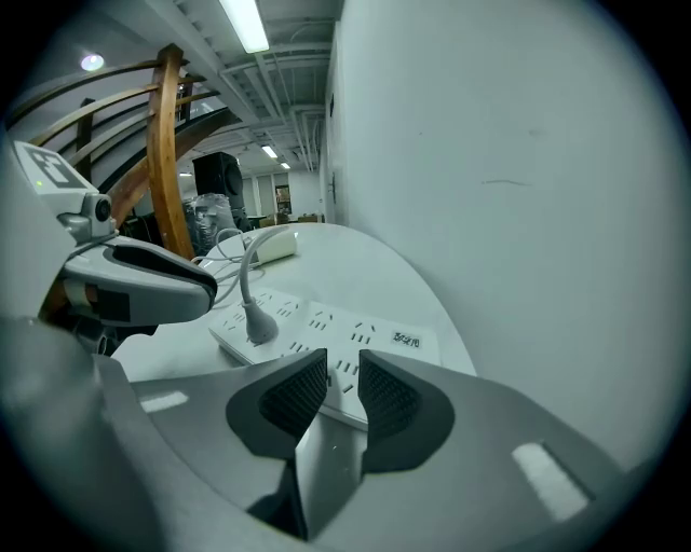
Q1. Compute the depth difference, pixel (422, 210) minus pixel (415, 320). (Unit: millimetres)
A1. Approximately 76 mm.

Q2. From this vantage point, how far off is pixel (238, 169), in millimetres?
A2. 1914 mm, roughly.

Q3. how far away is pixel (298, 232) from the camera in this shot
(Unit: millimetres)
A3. The depth is 655 mm.

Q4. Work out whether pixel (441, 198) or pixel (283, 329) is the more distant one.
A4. My answer is pixel (441, 198).

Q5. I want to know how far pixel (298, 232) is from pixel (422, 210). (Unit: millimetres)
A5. Close to 511 mm.

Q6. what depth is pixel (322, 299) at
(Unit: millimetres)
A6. 238 mm from the camera.

